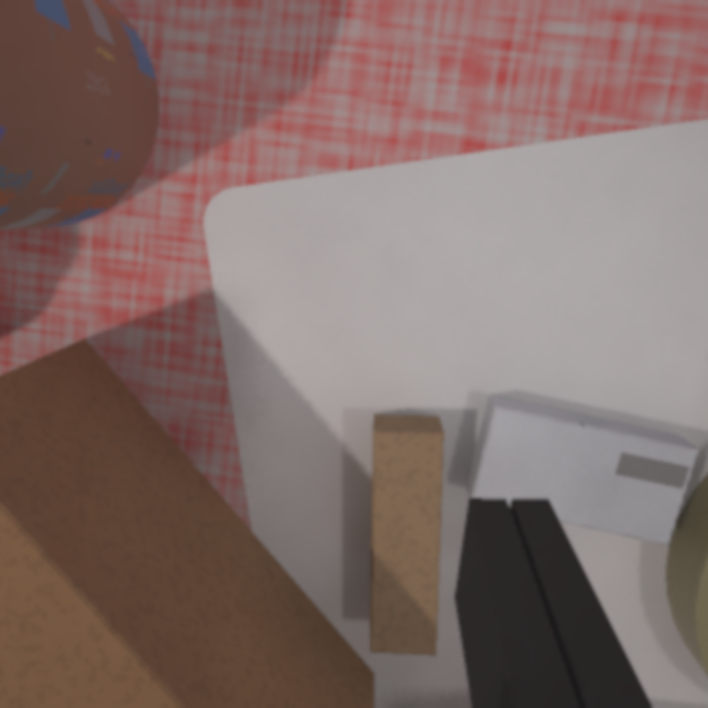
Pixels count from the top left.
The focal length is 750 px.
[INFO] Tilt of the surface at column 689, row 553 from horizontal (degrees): 90
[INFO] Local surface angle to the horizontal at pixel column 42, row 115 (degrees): 90
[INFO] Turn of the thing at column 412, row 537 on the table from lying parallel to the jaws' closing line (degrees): 90
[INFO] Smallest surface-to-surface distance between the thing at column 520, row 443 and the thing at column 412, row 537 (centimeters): 0.9
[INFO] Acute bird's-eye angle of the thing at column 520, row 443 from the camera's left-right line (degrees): 12
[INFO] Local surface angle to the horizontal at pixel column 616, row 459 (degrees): 0
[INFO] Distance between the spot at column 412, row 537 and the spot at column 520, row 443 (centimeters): 4.3
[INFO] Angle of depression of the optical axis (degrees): 79
